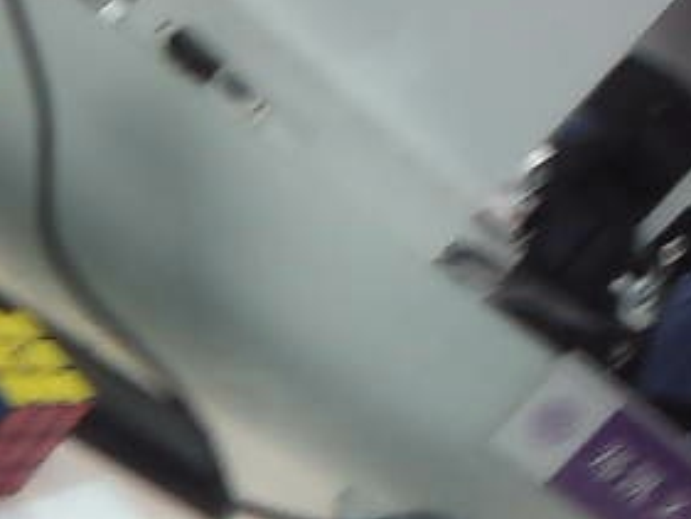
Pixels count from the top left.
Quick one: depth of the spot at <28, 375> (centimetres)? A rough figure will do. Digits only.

46

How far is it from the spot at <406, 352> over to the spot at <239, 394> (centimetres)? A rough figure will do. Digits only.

12

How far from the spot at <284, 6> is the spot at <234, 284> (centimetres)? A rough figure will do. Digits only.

23

